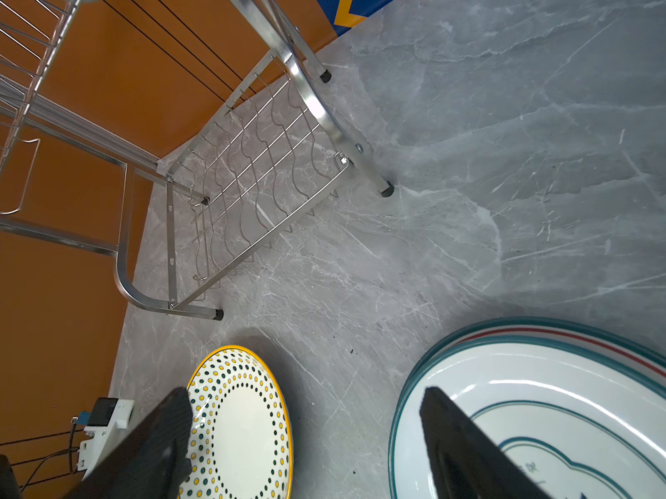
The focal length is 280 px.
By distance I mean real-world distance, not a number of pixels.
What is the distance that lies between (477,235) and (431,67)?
20.5 cm

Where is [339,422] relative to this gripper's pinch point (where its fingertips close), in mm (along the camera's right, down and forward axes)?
(15, 118, 198)

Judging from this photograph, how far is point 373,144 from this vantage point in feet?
1.176

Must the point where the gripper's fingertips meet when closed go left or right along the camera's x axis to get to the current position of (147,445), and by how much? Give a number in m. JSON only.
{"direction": "left", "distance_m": 0.036}

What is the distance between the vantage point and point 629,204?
22.4 centimetres

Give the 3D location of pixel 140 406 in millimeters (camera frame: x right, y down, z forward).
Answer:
(-353, 269, 491)

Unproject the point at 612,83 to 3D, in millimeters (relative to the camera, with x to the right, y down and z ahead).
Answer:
(226, -127, 246)

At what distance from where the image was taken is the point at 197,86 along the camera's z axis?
1.821 feet

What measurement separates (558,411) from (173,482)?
21.5 cm

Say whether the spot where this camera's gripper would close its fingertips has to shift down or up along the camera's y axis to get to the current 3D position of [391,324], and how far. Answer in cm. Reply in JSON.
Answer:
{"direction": "down", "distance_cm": 2.3}

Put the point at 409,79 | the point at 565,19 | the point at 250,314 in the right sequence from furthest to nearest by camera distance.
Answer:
the point at 250,314 > the point at 409,79 > the point at 565,19

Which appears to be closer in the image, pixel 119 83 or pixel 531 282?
pixel 531 282

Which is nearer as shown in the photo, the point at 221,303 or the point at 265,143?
the point at 221,303

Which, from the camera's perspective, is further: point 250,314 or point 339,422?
point 250,314

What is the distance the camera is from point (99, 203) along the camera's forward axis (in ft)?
2.133

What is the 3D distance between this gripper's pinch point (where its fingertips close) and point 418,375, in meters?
0.154

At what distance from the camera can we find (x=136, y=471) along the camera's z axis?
0.201 ft

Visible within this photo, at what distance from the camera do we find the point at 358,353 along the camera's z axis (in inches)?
11.84

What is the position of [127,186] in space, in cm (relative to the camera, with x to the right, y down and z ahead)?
(-31.4, -9.0, 40.1)

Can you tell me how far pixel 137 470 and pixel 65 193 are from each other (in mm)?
803

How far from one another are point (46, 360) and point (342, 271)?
0.657m

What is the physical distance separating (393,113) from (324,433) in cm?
35.3

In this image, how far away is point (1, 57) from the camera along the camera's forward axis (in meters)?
0.471

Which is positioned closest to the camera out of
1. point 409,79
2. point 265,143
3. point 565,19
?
point 565,19

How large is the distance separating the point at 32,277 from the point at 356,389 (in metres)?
0.690

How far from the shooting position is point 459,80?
31.9 centimetres

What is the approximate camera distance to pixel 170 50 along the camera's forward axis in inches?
19.02
